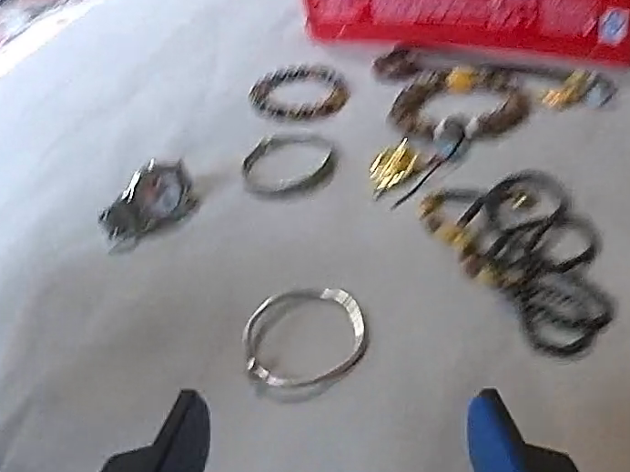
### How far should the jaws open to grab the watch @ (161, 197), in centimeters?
3.1cm

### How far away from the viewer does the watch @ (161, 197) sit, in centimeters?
27.7cm

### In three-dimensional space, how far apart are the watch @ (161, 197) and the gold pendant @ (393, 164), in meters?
0.119m

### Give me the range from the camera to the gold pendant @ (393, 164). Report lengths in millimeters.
270mm

